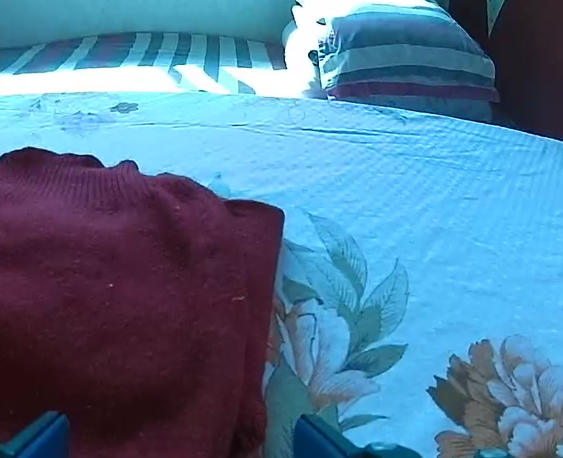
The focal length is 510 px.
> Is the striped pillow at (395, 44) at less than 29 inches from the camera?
No
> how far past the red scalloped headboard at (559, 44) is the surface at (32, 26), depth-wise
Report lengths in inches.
The surface at (32, 26) is 21.8 inches farther back.
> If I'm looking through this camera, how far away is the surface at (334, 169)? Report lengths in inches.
Looks like 15.9 inches.
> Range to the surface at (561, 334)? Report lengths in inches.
Estimated at 10.8 inches.
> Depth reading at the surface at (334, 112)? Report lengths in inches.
Depth: 20.7 inches.
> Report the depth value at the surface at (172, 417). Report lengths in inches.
Roughly 6.8 inches from the viewpoint.
